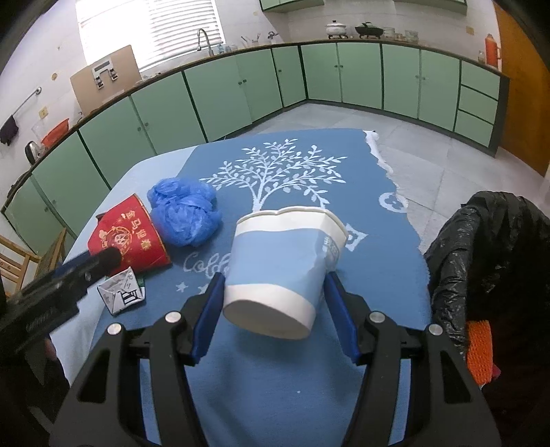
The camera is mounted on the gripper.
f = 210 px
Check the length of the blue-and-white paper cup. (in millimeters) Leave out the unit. 80
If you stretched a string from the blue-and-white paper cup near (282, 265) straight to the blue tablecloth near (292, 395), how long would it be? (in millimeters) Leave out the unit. 89
